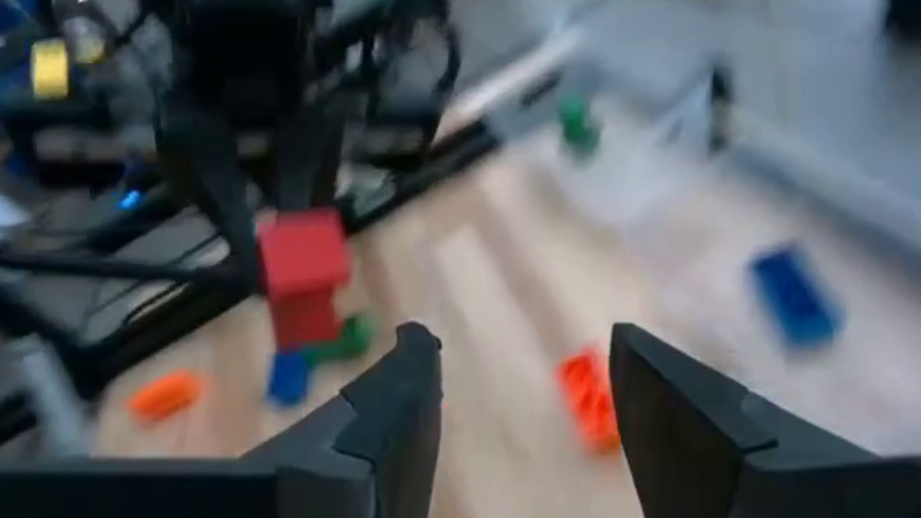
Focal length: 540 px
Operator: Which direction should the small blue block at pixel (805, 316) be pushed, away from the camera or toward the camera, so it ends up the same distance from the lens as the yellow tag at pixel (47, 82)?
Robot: toward the camera
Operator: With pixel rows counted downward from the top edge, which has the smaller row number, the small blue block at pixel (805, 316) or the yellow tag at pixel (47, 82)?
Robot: the yellow tag
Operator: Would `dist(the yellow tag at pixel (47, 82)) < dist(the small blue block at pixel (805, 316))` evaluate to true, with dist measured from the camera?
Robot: yes
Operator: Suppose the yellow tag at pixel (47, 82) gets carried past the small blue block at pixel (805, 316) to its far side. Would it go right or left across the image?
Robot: right
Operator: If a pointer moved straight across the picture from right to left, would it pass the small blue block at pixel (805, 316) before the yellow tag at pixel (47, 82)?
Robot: yes
